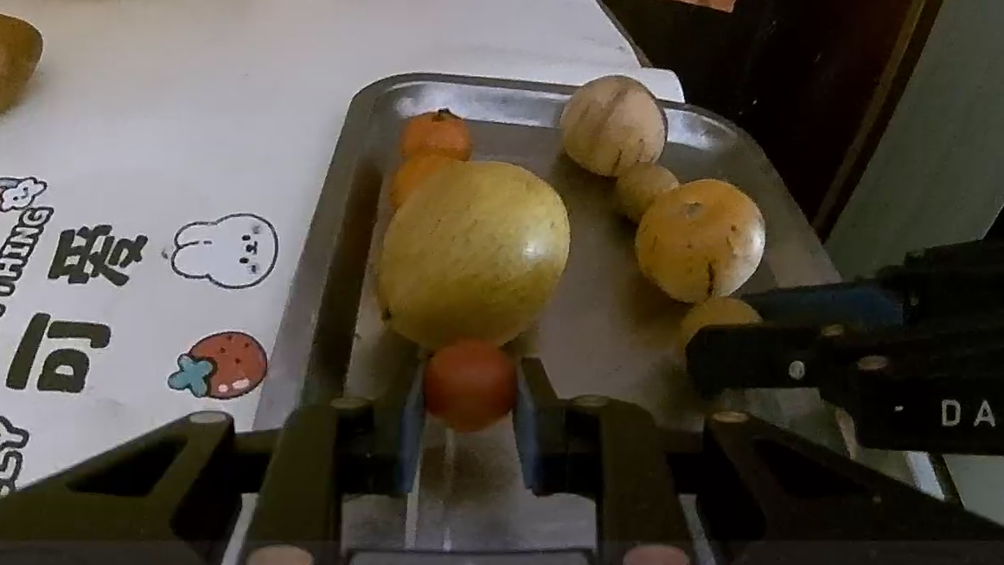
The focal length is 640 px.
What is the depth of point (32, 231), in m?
0.208
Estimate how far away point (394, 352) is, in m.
0.197
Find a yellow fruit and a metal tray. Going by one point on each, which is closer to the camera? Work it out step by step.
Yellow fruit: at (474, 254), depth ≈ 17.5 cm
Metal tray: at (609, 329), depth ≈ 21.7 cm
Depths: 17.5 < 21.7
Closer: yellow fruit
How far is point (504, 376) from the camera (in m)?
0.139
